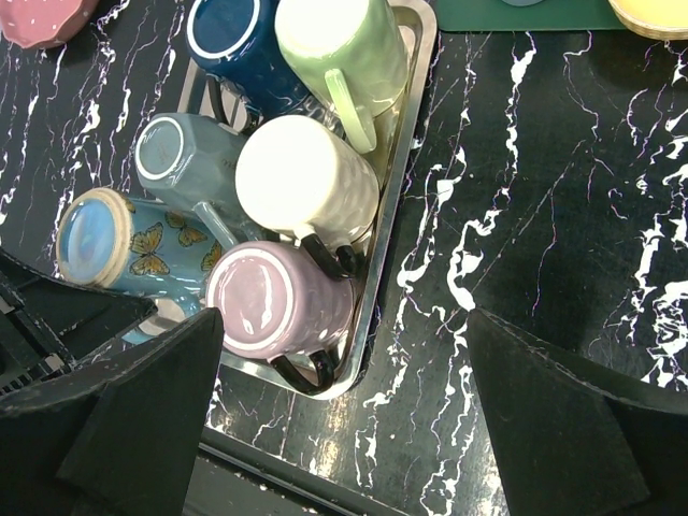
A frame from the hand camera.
### If the cream mug at (306, 187) slid into the butterfly mug at (123, 244), which way would the butterfly mug at (123, 244) get knocked from the camera's view, right or left?
left

### Picture this frame reflected across its horizontal center line. On which side of the butterfly mug at (123, 244), left or right, does the cream mug at (306, 187) land?
right

